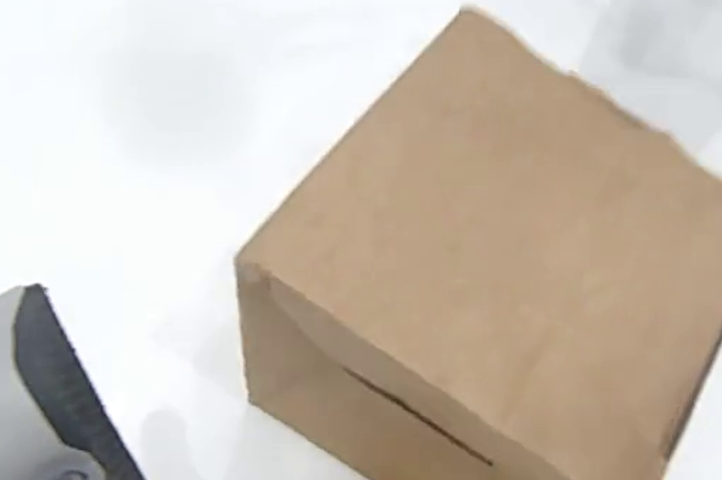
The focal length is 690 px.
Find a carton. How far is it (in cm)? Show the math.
Pixel: (499, 288)
Edge pixels: (309, 172), (688, 417)
Size in the image = sqrt((688 - 309)^2 + (417 - 172)^2) = 451 px
True size ≈ 7.8 cm
Depth = focal length * true size / size in the image = 690 * 7.8 / 451 = 11.9 cm
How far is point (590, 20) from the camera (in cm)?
27.4
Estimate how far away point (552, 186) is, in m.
0.129
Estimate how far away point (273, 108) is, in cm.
22.0
